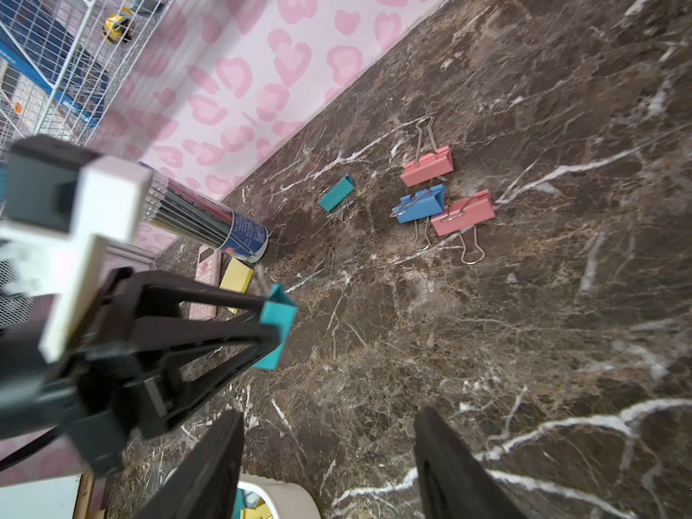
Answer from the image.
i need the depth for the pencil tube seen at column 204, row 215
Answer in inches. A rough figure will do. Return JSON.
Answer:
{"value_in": 16}
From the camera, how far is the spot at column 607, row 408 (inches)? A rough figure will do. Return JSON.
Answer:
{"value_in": 8}
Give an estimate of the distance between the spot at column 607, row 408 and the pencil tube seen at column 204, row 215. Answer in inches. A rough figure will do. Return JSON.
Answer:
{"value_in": 18}
